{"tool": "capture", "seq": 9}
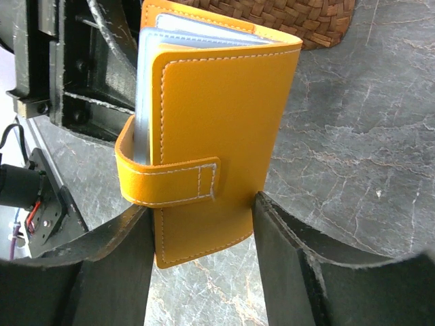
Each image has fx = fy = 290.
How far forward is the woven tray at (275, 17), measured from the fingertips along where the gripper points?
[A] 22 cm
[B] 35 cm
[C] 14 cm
C
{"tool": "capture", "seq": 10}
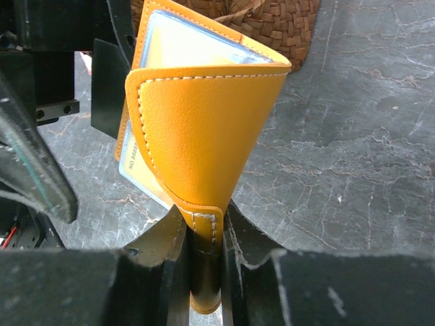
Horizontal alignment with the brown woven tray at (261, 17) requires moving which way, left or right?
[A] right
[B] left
A
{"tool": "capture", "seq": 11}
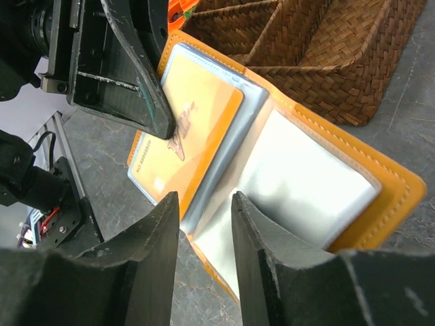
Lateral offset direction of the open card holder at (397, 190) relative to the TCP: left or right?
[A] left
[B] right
B
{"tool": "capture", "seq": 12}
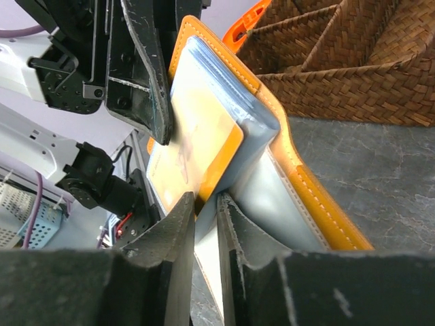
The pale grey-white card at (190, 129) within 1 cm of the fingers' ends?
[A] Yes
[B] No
B
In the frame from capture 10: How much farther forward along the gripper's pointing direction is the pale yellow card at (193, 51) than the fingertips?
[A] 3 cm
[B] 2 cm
A
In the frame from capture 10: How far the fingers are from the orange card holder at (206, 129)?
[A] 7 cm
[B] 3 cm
A
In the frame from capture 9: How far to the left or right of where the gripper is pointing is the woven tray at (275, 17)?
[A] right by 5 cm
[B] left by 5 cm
A
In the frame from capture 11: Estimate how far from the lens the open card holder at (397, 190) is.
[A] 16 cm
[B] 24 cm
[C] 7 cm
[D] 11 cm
D
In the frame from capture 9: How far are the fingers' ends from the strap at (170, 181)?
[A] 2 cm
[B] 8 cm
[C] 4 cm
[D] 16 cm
C
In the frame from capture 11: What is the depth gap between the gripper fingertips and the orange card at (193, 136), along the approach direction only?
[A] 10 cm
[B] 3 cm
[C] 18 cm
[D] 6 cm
B
